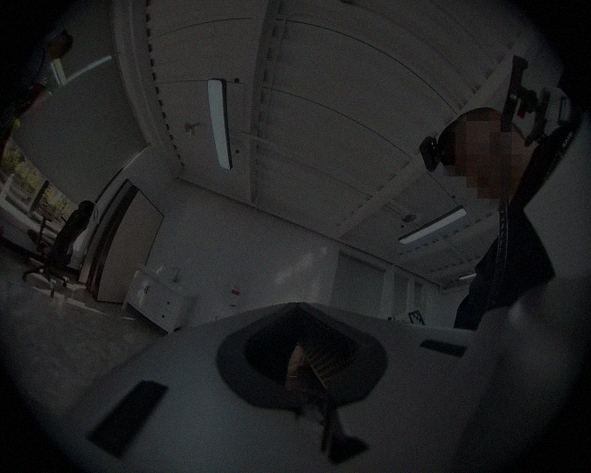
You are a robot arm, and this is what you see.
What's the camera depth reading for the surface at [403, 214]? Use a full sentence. From the lens, the surface at [403, 214] is about 2.03 metres away.
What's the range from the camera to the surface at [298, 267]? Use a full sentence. The distance between the lens and the surface at [298, 267] is 2.68 metres.
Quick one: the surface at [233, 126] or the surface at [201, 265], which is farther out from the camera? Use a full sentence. Comparing the surface at [233, 126] and the surface at [201, 265], the more distant object is the surface at [201, 265].
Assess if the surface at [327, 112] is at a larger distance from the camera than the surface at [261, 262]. no
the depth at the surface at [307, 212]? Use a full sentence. The distance from the camera to the surface at [307, 212] is 2.81 metres.
